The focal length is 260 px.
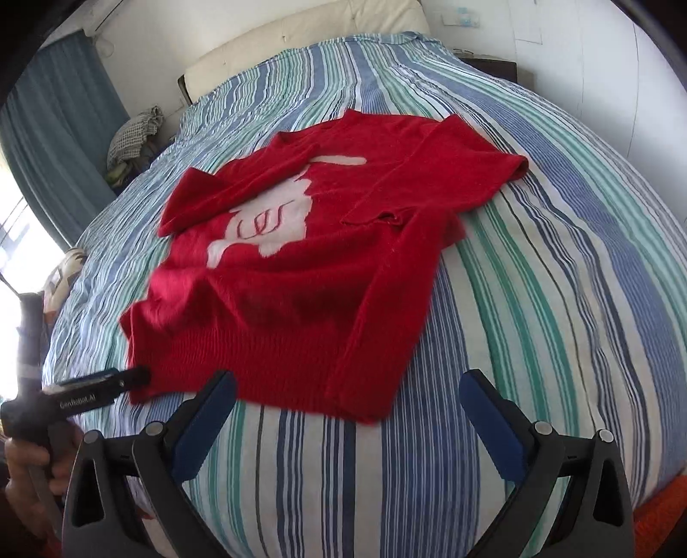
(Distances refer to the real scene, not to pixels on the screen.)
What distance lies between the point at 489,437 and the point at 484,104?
45.7 cm

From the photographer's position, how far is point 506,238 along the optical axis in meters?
0.173

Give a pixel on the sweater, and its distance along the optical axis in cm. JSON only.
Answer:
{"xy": [300, 274], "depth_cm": 16.6}

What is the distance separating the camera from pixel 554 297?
13.4 cm

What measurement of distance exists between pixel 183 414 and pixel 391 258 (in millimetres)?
126

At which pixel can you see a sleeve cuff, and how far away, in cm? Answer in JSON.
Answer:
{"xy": [365, 407], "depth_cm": 12.7}

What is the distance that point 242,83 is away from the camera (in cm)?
106.1

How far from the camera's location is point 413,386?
0.134 meters

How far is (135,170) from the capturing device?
1487 millimetres

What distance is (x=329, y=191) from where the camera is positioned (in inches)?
9.70

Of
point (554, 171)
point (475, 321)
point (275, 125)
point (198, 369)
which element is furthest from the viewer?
point (275, 125)

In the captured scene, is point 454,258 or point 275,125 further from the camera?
point 275,125

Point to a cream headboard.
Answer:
(300,38)

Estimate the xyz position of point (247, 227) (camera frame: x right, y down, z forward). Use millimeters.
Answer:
(-103, -72, 261)

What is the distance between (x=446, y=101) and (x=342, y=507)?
52.1 cm

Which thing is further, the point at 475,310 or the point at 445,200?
the point at 445,200

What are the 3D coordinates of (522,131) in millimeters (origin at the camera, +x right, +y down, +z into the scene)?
(232, -214, 237)

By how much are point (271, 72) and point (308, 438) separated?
1.596 meters

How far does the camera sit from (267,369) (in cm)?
15.3

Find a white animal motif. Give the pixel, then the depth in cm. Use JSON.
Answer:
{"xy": [266, 223], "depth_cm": 25.0}

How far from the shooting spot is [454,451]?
0.108 meters
